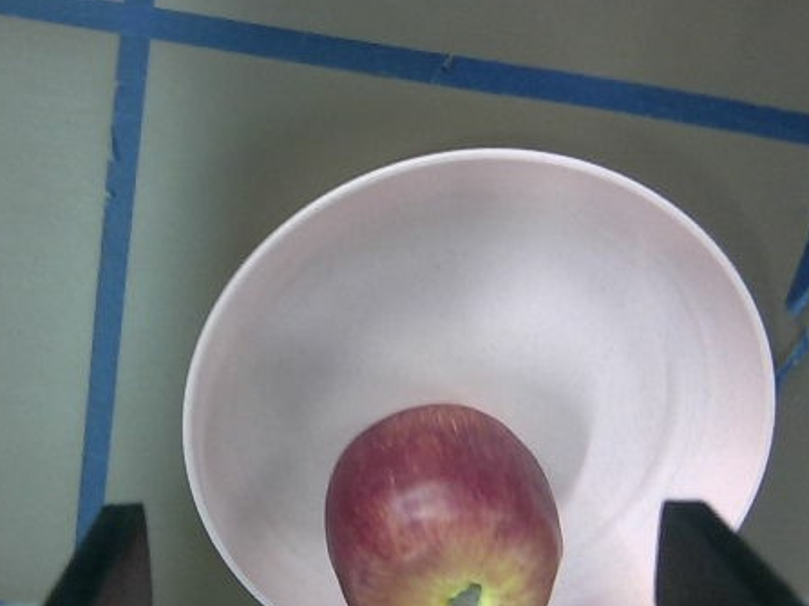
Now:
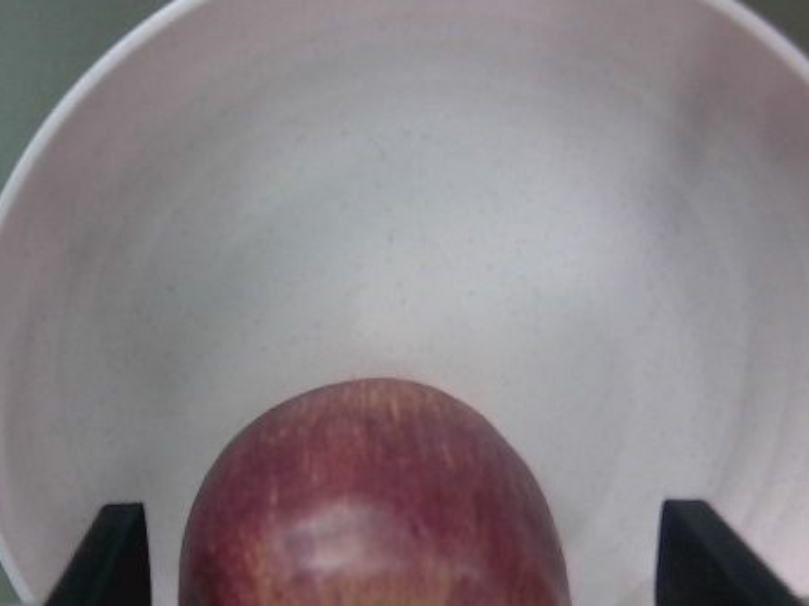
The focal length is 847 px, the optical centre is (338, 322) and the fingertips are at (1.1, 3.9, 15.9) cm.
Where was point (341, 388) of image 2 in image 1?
[417, 412]
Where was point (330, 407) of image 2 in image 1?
[415, 426]
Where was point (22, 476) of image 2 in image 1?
[213, 473]
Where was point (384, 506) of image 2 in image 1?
[457, 482]
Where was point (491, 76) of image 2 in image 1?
[505, 222]
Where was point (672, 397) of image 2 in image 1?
[622, 406]
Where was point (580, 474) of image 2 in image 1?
[565, 455]
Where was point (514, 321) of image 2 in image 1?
[521, 364]
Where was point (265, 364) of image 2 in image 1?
[362, 396]
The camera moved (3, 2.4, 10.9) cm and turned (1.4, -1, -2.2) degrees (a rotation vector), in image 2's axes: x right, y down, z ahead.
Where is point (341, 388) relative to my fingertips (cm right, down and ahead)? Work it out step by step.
Match in image 1: (417, 412)
Lens distortion: small
Corrected for the turn = (417, 412) rotated by (-1.4, 1, 2.2) degrees = (428, 436)
Disparity in x = 428 − 341 = 87 px
Pixels from centre = 428 − 338 = 90 px
Depth = (focal length × move right − pixels from centre × move ahead) / disparity = (847 × 3 − 90 × 10.9) / 87 = (2541 − 981) / 87 = 1560 / 87 = 17.9 cm
Right of the camera = (x − centre x) × depth / focal length = (341 − 338) × 17.9 / 847 = 0.1 cm
Down from the camera = (y − centre y) × depth / focal length = (388 − 322) × 17.9 / 847 = 1.4 cm
Offset = (right, down, depth) − fingertips = (0.1, 1.4, 17.9) − (1.1, 3.9, 15.9) = (-1.0, -2.5, 2.0) cm
Between the fingers? no
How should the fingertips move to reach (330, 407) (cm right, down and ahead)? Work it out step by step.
Match in image 1: (415, 426)
Lens distortion: small
Corrected for the turn = (415, 426) rotated by (-1.4, 1, 2.2) degrees = (426, 450)
Disparity in x = 426 − 330 = 96 px
Pixels from centre = 426 − 338 = 88 px
Depth = (focal length × move right − pixels from centre × move ahead) / disparity = (847 × 3 − 88 × 10.9) / 96 = (2541 − 959.2) / 96 = 1581.8 / 96 = 16.5 cm
Right of the camera = (x − centre x) × depth / focal length = (330 − 338) × 16.5 / 847 = -0.2 cm
Down from the camera = (y − centre y) × depth / focal length = (407 − 322) × 16.5 / 847 = 1.7 cm
Offset = (right, down, depth) − fingertips = (-0.2, 1.7, 16.5) − (1.1, 3.9, 15.9) = (-1.3, -2.2, 0.6) cm
Between the fingers? no
